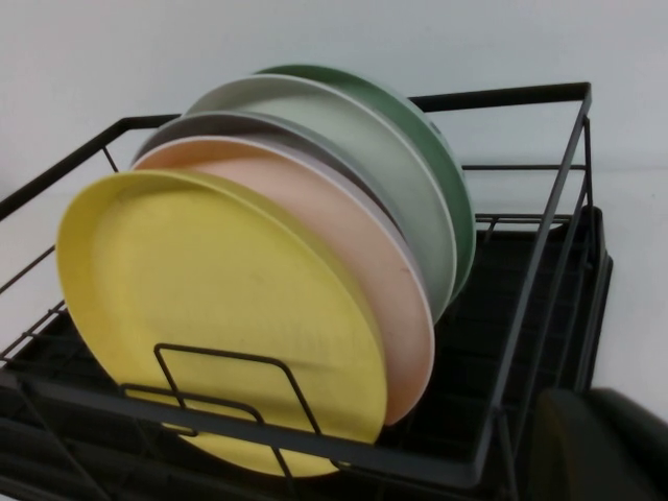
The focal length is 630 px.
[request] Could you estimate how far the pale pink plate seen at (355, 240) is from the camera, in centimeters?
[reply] The depth is 28.4cm.
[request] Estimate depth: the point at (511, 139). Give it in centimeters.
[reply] Roughly 56.3cm from the viewpoint.
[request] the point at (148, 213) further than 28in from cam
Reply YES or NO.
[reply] NO
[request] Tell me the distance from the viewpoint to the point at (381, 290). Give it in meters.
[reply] The point at (381, 290) sits about 0.295m away.
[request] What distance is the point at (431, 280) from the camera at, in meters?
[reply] 0.339m, roughly.
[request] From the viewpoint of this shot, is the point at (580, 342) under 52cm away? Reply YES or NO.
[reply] YES
